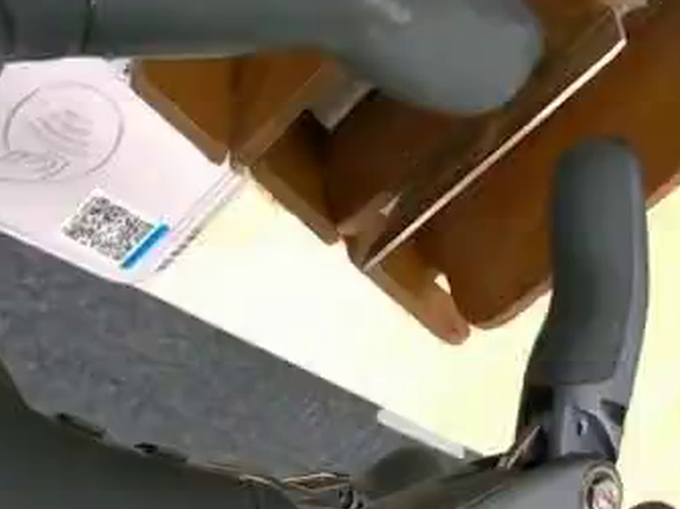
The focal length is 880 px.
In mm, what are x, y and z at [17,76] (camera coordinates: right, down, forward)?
(-80, -46, 252)

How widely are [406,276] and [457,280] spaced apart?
11mm

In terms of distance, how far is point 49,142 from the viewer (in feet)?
0.878

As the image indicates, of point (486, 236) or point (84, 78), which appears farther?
point (84, 78)

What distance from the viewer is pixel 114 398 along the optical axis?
150.6 cm

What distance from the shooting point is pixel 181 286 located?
34.9 centimetres

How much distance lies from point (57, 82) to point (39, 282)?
1.132 m

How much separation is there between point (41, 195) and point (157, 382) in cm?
124.8

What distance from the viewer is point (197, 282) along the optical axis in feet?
1.142

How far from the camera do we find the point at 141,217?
11.38 inches

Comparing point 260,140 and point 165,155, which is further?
point 165,155

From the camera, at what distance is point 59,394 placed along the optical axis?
1482 millimetres

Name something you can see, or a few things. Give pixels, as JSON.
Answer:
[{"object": "thin brown card", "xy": [500, 136]}]

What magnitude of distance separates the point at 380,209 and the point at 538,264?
3.4 cm

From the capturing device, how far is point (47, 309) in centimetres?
136.9

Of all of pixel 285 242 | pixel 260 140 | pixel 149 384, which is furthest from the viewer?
pixel 149 384

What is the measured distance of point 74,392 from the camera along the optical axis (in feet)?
4.876

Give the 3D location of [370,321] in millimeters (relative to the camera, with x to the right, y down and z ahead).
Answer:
(14, 28, 377)
